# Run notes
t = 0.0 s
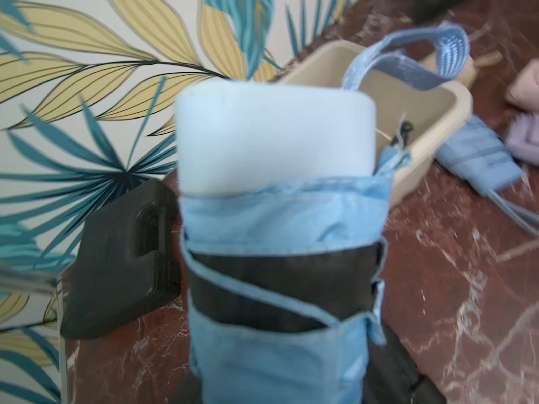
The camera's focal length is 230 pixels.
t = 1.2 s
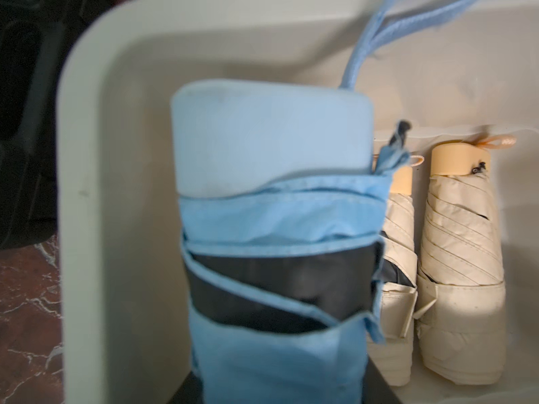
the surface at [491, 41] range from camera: 76 millimetres
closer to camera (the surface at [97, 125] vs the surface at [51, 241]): The surface at [97, 125]
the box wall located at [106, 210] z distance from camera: 71 millimetres
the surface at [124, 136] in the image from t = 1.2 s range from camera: 79 millimetres
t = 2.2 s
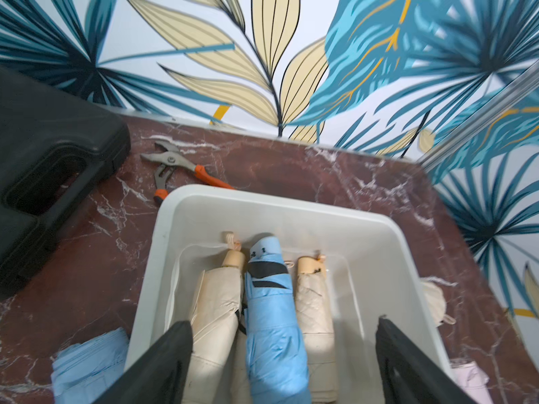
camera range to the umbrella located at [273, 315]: 240 millimetres
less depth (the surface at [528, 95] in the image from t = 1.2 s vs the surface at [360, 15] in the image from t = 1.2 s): The surface at [360, 15] in the image from t = 1.2 s
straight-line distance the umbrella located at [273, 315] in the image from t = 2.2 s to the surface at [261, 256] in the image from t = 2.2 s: 61 millimetres
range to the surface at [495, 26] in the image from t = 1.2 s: 70 millimetres
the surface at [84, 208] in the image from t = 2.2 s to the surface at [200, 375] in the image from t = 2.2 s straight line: 254 millimetres
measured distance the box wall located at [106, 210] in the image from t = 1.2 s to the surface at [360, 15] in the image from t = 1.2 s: 94 millimetres
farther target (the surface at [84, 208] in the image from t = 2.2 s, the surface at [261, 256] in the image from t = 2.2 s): The surface at [84, 208] in the image from t = 2.2 s
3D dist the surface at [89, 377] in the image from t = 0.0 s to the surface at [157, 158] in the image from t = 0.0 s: 419 millimetres
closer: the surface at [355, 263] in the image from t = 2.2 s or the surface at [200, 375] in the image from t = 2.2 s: The surface at [200, 375] in the image from t = 2.2 s
